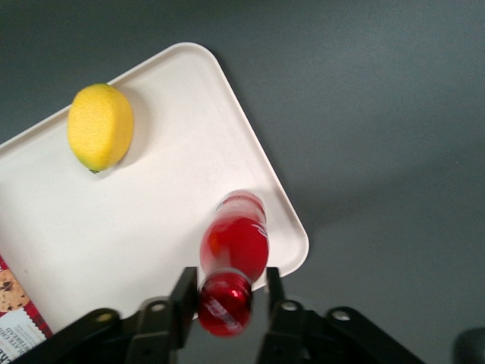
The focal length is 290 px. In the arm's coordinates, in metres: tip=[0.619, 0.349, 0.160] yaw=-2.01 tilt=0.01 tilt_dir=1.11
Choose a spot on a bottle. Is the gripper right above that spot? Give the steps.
Bottle: at (236, 242)
Going straight down, the gripper lands at: (227, 282)
Offset right in the picture ≈ 0.004 m
Offset up in the picture ≈ 0.015 m
Picture right, in the arm's axes = (cos(yaw), sin(yaw)) = (cos(-2.01), sin(-2.01)) = (-0.425, -0.905)
Picture up, in the arm's axes = (-sin(yaw), cos(yaw)) = (0.905, -0.425)
Move = offset right × picture right + offset up × picture up = 0.004 × (-0.425, -0.905) + 0.015 × (0.905, -0.425) = (0.012, -0.010) m
New position = tip + move = (0.619, 0.349) + (0.012, -0.010) = (0.631, 0.339) m
Length of the move = √(0.012² + (-0.010)²) = 0.016 m
Lined up (within 0.02 m)? 0.016 < 0.02, so yes
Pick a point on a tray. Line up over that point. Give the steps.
Tray: at (151, 219)
Going straight down, the gripper lands at: (227, 282)
Offset right in the picture ≈ -0.095 m
Offset up in the picture ≈ -0.006 m, after correcting for the viewing angle (in raw pixels, the point is above the landing spot)
Picture right, in the arm's axes = (cos(yaw), sin(yaw)) = (cos(-2.01), sin(-2.01)) = (-0.425, -0.905)
Picture up, in the arm's axes = (-sin(yaw), cos(yaw)) = (0.905, -0.425)
Move = offset right × picture right + offset up × picture up = -0.095 × (-0.425, -0.905) + (-0.006) × (0.905, -0.425) = (0.035, 0.089) m
New position = tip + move = (0.619, 0.349) + (0.035, 0.089) = (0.654, 0.438) m
Length of the move = √(0.035² + 0.089²) = 0.096 m
Lined up to begin with (within 0.02 m)? 0.096 ≥ 0.02, so no
